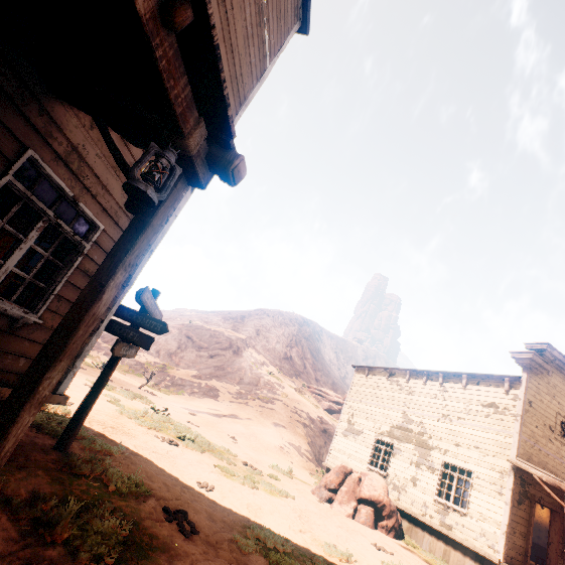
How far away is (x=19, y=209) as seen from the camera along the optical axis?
245 inches

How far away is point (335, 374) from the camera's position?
6868 cm

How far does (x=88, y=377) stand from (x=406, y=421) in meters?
16.7

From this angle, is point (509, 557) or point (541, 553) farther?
point (541, 553)

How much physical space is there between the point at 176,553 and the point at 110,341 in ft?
135

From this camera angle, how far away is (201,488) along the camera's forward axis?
24.5 ft

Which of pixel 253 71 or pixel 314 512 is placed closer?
pixel 253 71

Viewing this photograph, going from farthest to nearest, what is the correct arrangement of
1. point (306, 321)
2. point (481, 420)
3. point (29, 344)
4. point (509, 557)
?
point (306, 321) > point (481, 420) > point (509, 557) > point (29, 344)

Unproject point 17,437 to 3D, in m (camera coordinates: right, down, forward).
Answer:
(-1.69, 1.00, 2.00)

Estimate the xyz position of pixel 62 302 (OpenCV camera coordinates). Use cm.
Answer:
(-300, 29, 434)

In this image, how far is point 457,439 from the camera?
13313 mm

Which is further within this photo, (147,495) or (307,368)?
(307,368)

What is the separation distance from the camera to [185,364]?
42.0 meters

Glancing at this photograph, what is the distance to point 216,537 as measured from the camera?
5.12 metres

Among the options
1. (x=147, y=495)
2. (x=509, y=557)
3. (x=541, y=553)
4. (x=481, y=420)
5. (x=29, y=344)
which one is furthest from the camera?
(x=541, y=553)

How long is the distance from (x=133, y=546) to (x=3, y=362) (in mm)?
2730

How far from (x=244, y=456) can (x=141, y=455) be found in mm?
8711

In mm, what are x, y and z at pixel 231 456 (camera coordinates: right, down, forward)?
(-2181, 7396, 13364)

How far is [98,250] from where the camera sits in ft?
15.2

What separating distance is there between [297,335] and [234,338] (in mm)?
19206

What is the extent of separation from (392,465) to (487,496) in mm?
4465

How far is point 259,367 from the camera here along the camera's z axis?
43536 millimetres

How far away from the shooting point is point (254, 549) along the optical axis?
5.37 m
